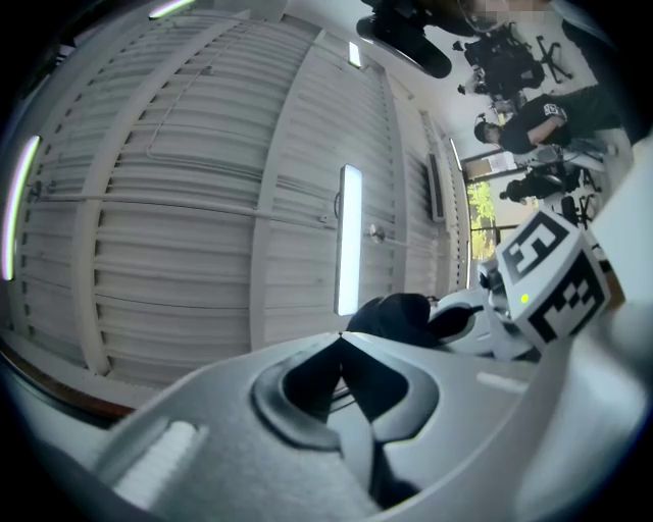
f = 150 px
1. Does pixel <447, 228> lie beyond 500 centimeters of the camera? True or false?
False
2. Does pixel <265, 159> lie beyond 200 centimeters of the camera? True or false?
False
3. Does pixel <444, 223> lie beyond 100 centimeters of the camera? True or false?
True
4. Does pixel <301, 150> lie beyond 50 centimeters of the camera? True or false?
True
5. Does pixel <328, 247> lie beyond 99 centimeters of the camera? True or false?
True
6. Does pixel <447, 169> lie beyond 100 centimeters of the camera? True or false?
True
